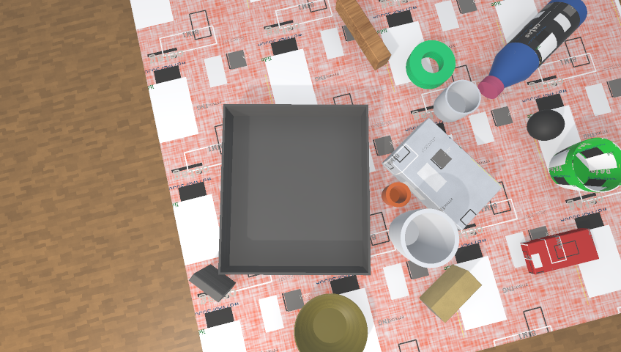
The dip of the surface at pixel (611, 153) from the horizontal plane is 84°.
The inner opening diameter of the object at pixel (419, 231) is 0.056 m.
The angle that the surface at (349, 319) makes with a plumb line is 55°.
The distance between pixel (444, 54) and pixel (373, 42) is 0.104 m.
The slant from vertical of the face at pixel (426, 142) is 90°.
